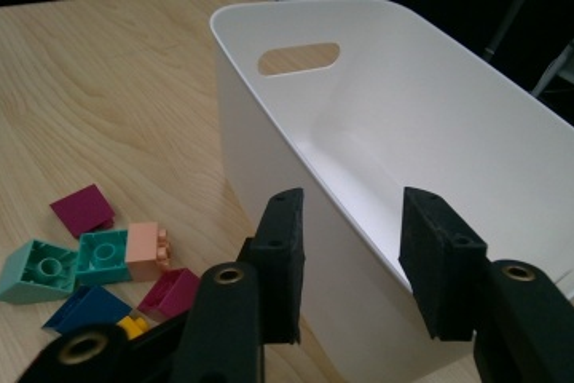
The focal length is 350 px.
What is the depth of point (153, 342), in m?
0.06
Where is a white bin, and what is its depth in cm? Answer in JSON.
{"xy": [364, 126], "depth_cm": 37.0}
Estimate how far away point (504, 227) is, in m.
0.27
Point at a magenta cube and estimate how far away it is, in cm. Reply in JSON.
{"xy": [85, 211], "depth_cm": 25.5}
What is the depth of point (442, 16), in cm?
174.7
